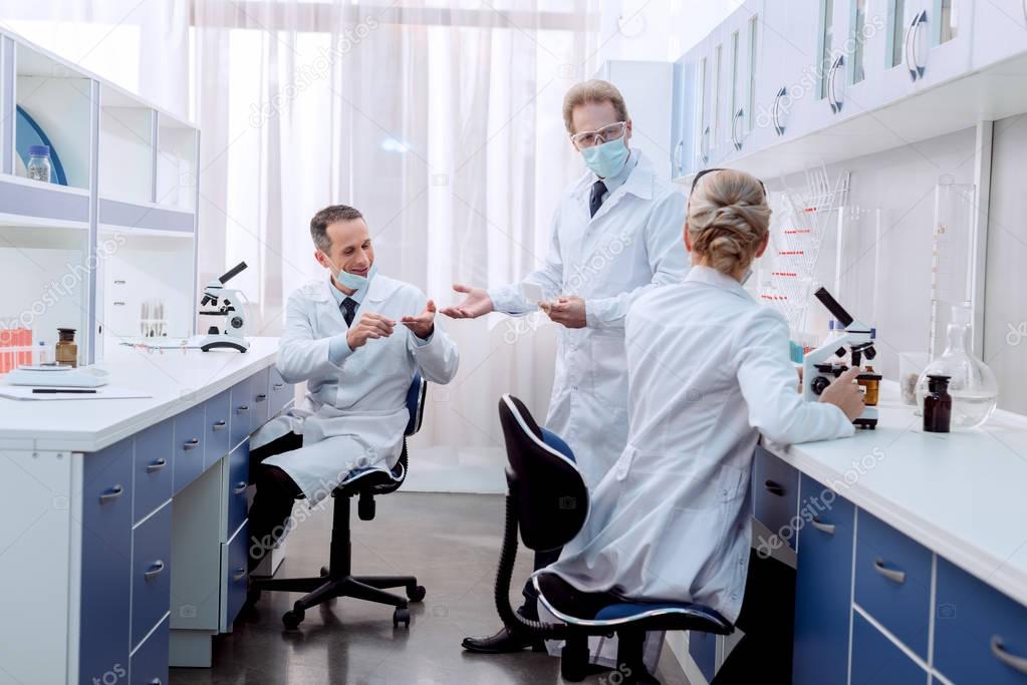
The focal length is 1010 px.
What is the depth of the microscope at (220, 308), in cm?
337.9
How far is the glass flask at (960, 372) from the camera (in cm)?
202.0
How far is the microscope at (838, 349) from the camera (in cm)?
206.2
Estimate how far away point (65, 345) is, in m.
2.56
